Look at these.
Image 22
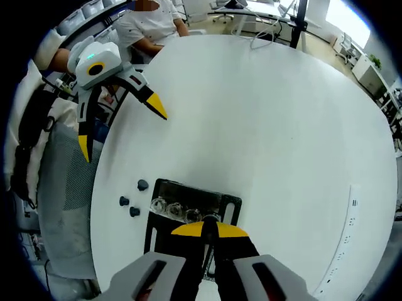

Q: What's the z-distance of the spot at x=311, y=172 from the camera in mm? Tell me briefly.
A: That's 179 mm.
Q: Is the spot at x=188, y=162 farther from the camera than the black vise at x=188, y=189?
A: yes
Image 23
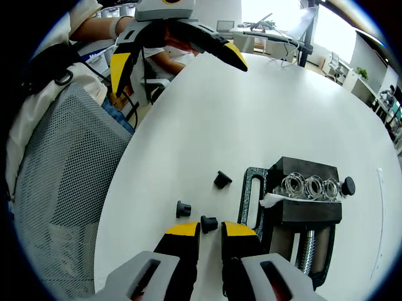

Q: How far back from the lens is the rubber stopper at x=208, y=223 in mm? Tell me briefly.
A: It's about 117 mm away.
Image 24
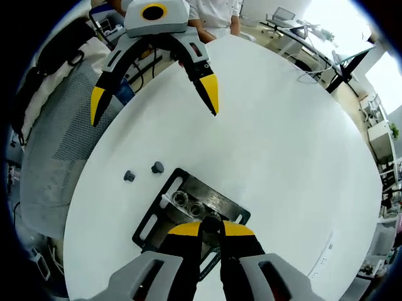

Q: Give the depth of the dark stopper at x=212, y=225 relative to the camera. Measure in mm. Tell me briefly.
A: Maybe 118 mm.
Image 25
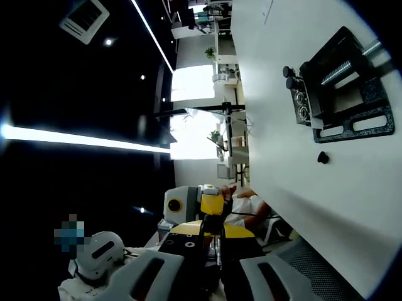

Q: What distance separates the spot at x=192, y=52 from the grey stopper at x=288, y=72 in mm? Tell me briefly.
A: That's roughly 6048 mm.
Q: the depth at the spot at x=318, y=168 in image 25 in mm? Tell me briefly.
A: About 170 mm.
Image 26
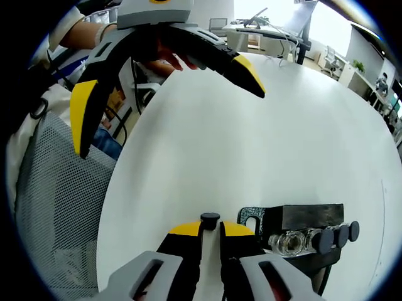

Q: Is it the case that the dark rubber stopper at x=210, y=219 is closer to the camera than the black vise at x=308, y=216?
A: no
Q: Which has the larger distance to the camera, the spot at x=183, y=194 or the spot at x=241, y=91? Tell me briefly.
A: I think the spot at x=241, y=91.
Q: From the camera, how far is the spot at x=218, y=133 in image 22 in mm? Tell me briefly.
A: About 217 mm from the camera.
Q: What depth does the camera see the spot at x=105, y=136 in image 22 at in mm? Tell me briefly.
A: Approximately 309 mm.
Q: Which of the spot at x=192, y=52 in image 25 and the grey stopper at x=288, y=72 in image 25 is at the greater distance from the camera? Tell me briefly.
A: The spot at x=192, y=52 in image 25 sits farther back.
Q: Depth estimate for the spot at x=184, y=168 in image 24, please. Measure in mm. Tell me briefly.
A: Close to 205 mm.
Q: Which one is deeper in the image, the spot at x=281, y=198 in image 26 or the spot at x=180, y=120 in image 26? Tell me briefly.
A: Probably the spot at x=180, y=120 in image 26.
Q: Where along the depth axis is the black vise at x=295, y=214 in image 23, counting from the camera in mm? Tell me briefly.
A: Looks like 84 mm.
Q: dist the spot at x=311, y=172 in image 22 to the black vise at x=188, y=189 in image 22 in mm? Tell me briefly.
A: Approximately 206 mm.
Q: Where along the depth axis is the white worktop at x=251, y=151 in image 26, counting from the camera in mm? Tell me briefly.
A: It's 162 mm away.
